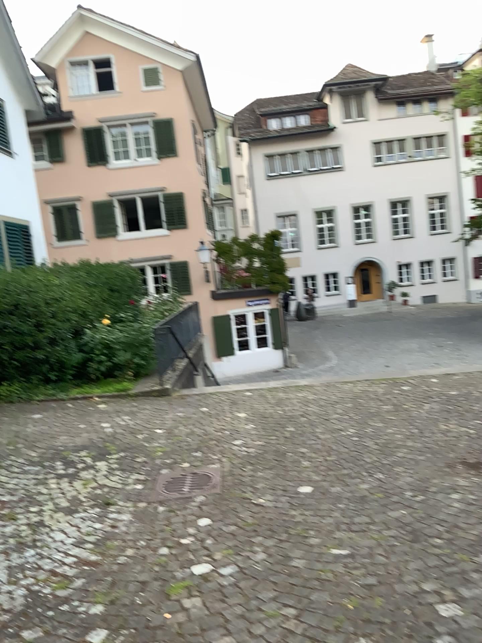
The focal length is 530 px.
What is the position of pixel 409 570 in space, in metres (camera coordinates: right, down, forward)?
(0.89, 1.33, 2.84)

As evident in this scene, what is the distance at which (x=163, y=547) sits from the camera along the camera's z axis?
11.1 feet

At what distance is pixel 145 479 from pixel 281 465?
120 cm

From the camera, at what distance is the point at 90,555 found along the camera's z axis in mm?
3371

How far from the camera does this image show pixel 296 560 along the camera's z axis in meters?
3.06

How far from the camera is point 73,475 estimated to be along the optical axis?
16.2ft

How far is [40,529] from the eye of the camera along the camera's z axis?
3799mm

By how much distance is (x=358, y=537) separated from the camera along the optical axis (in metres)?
3.25

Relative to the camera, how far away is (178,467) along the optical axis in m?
4.93

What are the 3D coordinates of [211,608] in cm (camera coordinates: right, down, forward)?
(-16, 145, 269)

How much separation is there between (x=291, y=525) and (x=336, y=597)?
88 cm

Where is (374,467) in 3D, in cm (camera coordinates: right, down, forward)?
(109, 122, 441)

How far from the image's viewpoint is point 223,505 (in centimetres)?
398

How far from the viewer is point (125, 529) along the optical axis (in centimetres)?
370
